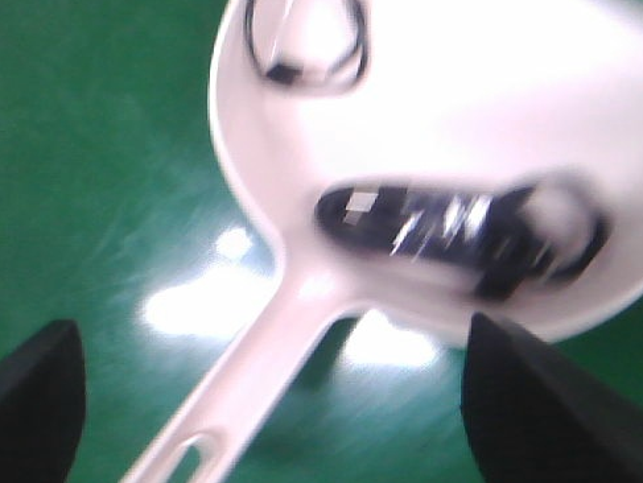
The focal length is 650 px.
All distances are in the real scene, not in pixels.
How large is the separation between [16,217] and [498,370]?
0.342 m

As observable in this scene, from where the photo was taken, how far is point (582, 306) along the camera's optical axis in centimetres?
27.1

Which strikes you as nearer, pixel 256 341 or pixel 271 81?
pixel 256 341

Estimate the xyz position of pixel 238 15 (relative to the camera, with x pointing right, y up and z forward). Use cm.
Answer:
(-3.9, 10.7, 29.9)

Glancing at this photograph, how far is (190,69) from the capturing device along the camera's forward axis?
35.3 centimetres

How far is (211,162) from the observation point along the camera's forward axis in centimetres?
35.2

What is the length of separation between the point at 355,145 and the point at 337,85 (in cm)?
3.3

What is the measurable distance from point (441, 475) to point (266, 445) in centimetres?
8.7

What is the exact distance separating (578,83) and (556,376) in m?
0.248

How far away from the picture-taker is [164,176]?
0.357 metres

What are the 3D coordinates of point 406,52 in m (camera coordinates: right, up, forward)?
(0.042, 0.095, 0.325)

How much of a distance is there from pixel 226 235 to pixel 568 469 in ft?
0.909

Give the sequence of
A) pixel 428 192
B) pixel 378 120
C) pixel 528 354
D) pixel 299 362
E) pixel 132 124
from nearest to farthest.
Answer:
1. pixel 528 354
2. pixel 299 362
3. pixel 428 192
4. pixel 378 120
5. pixel 132 124

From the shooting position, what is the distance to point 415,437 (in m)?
0.327

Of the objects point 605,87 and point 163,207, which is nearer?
point 605,87

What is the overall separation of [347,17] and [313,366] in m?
0.179

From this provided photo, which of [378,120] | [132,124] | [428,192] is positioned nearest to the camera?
[428,192]

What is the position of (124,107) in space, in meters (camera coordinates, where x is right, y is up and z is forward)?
(-0.112, 0.077, 0.362)

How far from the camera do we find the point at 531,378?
0.321 feet

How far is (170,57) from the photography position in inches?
14.00

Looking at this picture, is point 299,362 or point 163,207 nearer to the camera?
point 299,362

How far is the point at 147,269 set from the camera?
1.180ft

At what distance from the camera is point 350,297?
0.278 m
